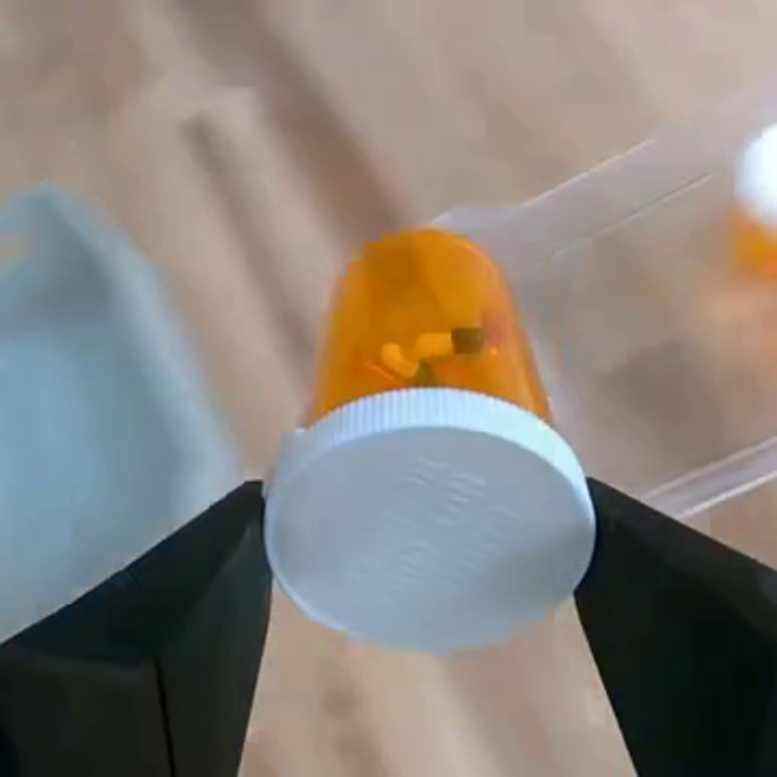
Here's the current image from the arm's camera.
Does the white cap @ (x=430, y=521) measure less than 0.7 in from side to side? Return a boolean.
false
